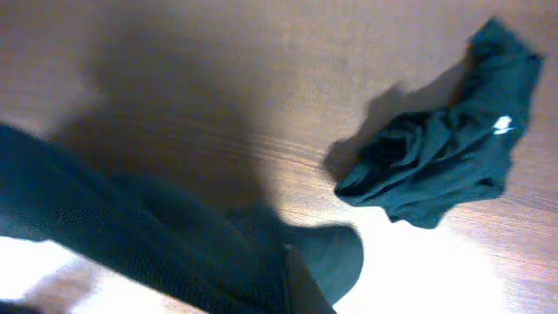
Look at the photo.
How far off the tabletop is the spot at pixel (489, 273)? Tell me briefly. Measured up from the tabletop, the spot at pixel (489, 273) is at 0.000 meters.
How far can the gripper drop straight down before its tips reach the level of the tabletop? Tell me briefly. The tool tip's height over the tabletop is 0.340 meters.
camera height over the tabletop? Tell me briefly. The lens's height over the tabletop is 0.436 meters.
